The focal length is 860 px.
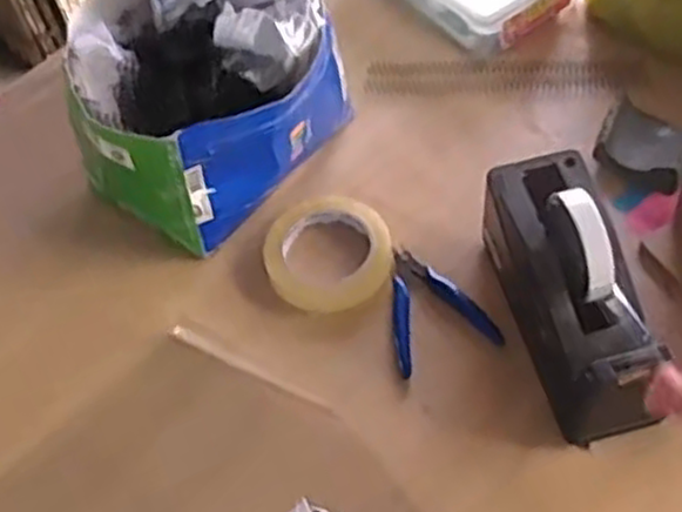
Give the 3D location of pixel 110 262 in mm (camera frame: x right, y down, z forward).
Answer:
(-209, 6, 787)

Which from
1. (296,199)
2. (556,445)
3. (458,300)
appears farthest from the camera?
(296,199)

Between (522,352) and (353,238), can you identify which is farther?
(353,238)

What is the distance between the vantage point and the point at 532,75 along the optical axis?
0.86 metres

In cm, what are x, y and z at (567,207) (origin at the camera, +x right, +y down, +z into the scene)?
(16.3, -3.5, 61.8)

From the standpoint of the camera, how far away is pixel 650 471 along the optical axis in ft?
2.02

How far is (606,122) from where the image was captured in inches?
31.04

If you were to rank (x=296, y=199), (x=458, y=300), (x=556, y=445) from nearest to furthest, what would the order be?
1. (x=556, y=445)
2. (x=458, y=300)
3. (x=296, y=199)

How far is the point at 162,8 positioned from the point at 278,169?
19.4cm

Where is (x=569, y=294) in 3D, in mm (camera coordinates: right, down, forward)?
(166, 28, 623)

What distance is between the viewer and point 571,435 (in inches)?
25.18

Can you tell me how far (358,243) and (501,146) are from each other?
7.17 inches

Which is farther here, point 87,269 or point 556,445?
point 87,269

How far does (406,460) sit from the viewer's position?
2.108 feet

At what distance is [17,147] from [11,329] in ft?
0.66

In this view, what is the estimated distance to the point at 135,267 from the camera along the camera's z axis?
0.78m

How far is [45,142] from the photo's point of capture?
86.6cm

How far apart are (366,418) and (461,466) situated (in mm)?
82

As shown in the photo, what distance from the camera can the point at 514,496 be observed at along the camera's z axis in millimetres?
617

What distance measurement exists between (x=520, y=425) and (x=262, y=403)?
20.0 cm

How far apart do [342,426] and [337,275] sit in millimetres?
139

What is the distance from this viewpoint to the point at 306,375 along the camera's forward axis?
0.69 m

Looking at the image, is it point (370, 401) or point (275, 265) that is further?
point (275, 265)
